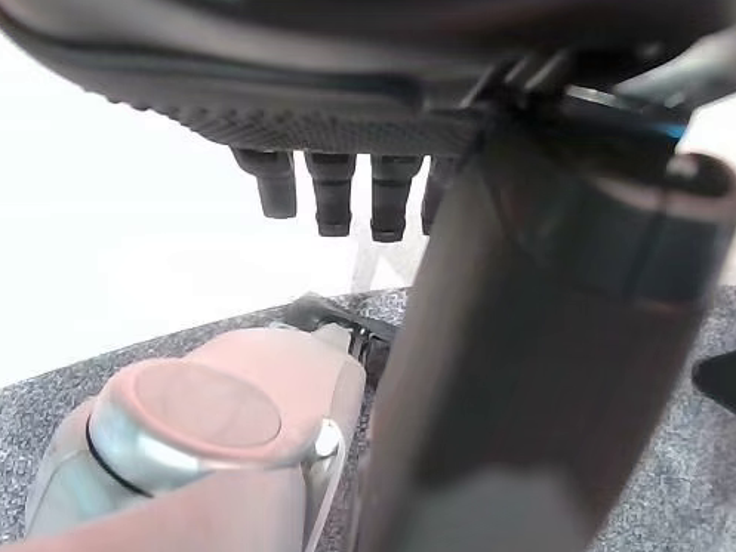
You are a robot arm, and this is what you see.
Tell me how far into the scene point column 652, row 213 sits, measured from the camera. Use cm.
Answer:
It's 5.2cm away.
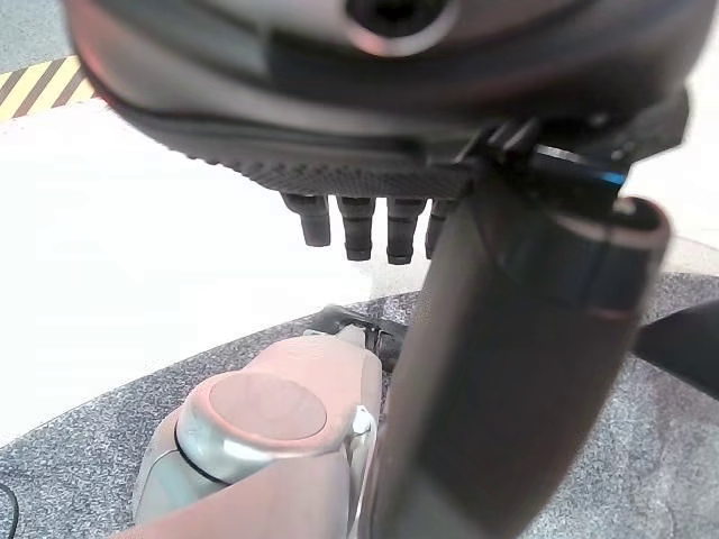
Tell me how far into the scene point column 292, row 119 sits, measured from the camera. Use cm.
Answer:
It's 7.1cm away.
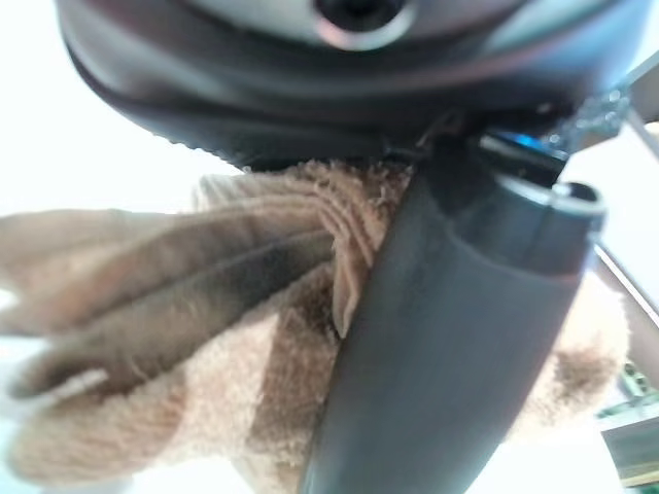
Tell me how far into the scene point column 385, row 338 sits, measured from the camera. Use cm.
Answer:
It's 6.0cm away.
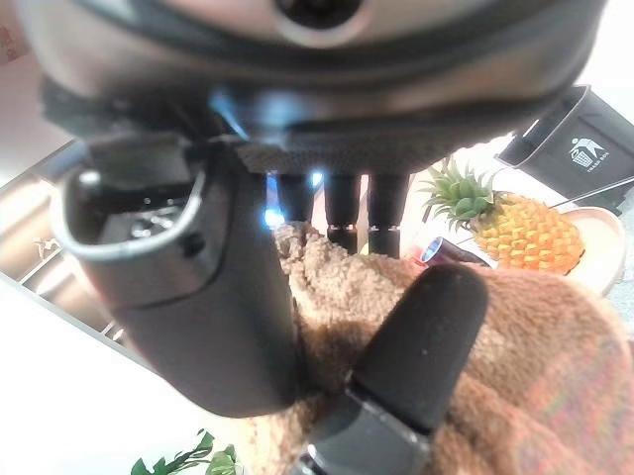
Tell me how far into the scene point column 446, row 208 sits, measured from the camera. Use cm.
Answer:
It's 40.0cm away.
